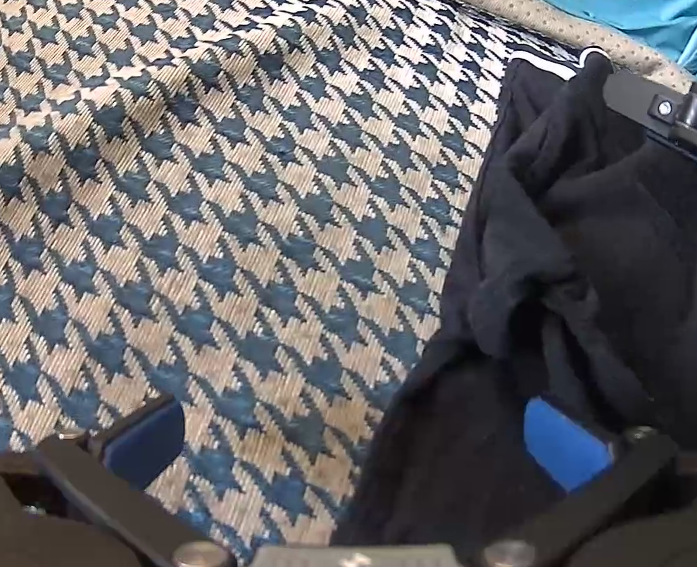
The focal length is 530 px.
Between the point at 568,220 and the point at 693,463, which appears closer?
the point at 693,463

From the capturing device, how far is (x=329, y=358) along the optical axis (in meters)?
0.187

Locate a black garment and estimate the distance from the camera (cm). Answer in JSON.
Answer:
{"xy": [590, 242], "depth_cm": 21.1}

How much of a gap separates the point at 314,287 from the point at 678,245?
0.615ft

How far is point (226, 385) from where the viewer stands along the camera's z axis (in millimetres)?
173

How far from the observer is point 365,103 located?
24.6 centimetres

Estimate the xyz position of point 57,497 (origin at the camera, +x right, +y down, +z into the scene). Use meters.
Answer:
(-0.053, 0.039, 0.079)

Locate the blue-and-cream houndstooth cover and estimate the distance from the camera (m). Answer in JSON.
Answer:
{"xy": [132, 179], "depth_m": 0.198}

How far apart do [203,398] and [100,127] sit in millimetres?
120

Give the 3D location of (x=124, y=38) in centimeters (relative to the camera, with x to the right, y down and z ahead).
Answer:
(-11.4, -12.4, 22.8)

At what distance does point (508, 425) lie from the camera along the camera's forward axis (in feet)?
0.593

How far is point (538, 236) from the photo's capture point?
201 millimetres

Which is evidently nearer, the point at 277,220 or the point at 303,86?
the point at 277,220

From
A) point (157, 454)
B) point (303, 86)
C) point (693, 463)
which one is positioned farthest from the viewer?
point (303, 86)

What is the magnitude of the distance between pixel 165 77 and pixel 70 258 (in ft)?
0.304

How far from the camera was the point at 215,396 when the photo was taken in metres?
0.170

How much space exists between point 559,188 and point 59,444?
0.691 feet

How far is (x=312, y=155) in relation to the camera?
0.225 meters

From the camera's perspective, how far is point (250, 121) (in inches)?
8.88
